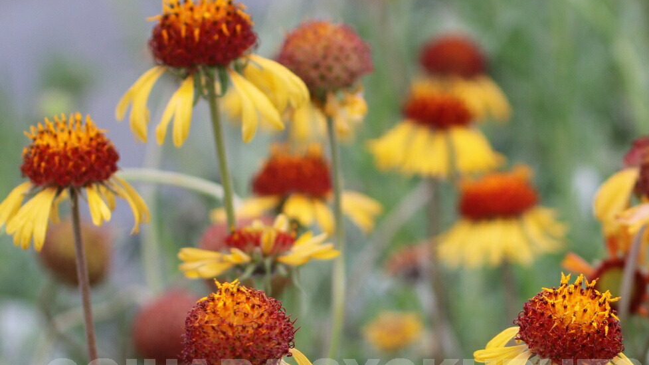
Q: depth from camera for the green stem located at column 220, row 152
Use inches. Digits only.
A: 12.5
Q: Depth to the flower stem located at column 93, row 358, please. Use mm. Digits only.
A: 305
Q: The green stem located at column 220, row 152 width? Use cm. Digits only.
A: 0.2
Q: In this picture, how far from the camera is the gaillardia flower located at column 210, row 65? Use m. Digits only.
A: 0.318
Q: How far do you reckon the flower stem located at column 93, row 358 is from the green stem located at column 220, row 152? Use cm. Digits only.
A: 4.9
